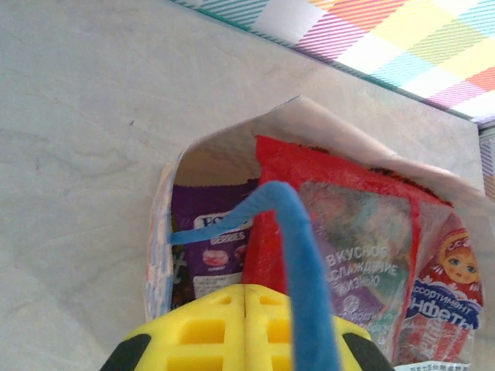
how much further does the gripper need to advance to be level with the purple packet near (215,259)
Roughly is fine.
9 centimeters

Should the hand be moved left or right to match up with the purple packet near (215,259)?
left

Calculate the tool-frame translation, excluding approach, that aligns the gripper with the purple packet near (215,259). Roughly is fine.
left by 2 centimeters, then down by 6 centimeters

